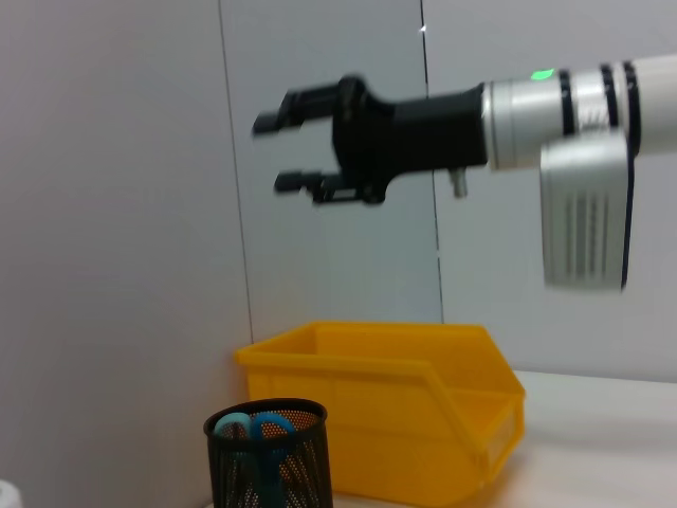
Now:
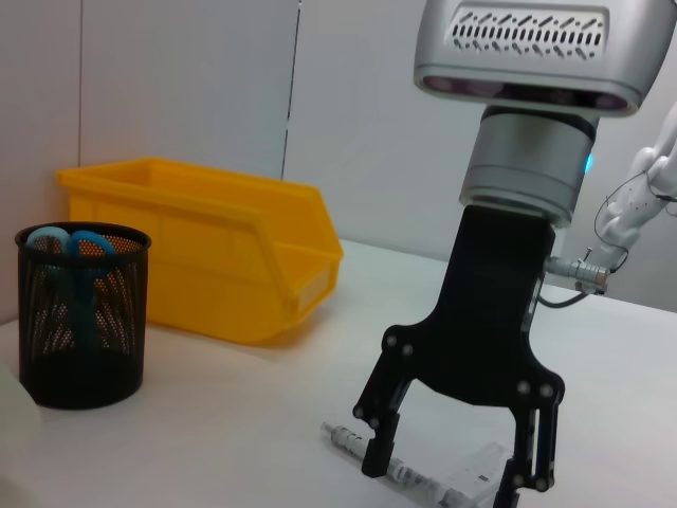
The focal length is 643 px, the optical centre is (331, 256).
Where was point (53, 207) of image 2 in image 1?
[233, 386]
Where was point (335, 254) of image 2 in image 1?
[516, 394]
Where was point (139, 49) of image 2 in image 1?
[292, 226]
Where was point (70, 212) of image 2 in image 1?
[249, 389]
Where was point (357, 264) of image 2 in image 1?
[540, 397]
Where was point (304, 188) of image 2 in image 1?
[468, 329]
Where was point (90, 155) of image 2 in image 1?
[260, 330]
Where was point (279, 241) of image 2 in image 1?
[453, 387]
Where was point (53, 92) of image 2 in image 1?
[223, 281]
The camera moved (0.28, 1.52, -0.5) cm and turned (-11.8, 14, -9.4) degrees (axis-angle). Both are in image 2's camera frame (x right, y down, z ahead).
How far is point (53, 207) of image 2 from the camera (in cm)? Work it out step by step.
In image 1: (233, 386)
Lens distortion: small
With the camera's turn undone = (233, 386) rotated by (11.8, -14, 9.4) degrees = (56, 224)
Shift in y = 224 - 207 = 17 px
Pixels from centre = 224 - 256 = -32 px
Depth = (focal length * move down - pixels from centre * move ahead) / shift = (643 * 1.52 - (-32) * (-0.5)) / 17 = (977.36 - 16) / 17 = 961.36 / 17 = 56.6 cm
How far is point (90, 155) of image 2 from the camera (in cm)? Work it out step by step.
In image 1: (260, 330)
Lens distortion: small
With the camera's turn undone = (260, 330) rotated by (11.8, -14, 9.4) degrees = (93, 171)
Shift in y = 171 - 155 = 16 px
Pixels from centre = 171 - 256 = -85 px
Depth = (focal length * move down - pixels from centre * move ahead) / shift = (643 * 1.52 - (-85) * (-0.5)) / 16 = (977.36 - 42.5) / 16 = 934.86 / 16 = 58.4 cm
